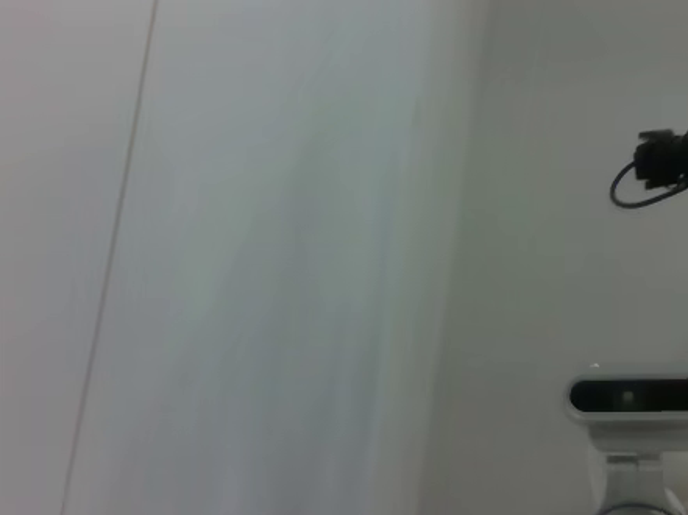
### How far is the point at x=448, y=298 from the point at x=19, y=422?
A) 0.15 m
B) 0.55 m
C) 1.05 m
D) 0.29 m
C

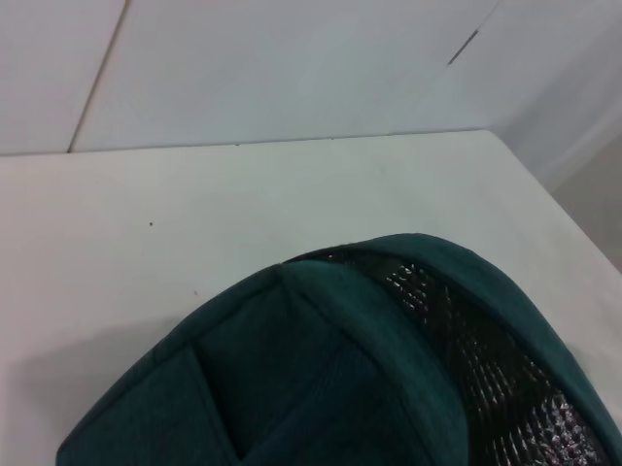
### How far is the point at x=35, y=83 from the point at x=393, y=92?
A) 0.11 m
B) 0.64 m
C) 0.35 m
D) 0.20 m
C

